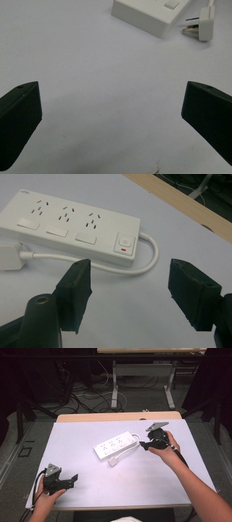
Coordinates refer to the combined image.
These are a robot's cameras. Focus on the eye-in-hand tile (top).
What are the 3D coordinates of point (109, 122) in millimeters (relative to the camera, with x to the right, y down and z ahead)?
(-6, 31, 136)

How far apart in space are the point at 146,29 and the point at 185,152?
0.16 metres

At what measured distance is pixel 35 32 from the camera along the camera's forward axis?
184 mm

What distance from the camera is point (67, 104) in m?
0.14

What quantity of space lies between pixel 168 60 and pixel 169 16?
0.06 metres

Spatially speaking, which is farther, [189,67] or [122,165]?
[189,67]

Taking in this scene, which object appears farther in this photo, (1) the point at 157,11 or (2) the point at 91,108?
(1) the point at 157,11

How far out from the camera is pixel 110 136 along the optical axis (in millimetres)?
130

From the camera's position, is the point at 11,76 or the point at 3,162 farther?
the point at 11,76

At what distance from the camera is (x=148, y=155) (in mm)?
127

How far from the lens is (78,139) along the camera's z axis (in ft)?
0.41

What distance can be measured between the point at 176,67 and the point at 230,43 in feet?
0.36

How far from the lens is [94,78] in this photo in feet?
0.53

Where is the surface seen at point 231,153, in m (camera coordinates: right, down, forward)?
(0.053, 0.030, 0.077)

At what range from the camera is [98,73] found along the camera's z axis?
16.5cm

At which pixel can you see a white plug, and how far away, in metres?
(204, 23), 0.209 metres

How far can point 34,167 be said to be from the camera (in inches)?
4.20
